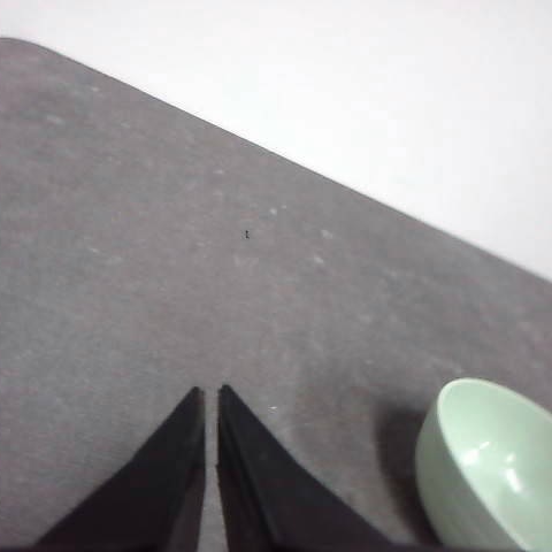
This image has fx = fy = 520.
To get the green bowl located at x=498, y=466 straight ahead of the gripper, up or down in its camera view?

Down.

The green bowl located at x=498, y=466: left or right of the hand?

Right.

Quick check: fingertips to the green bowl located at x=498, y=466, along the approach axis, how far?

16.4 centimetres.

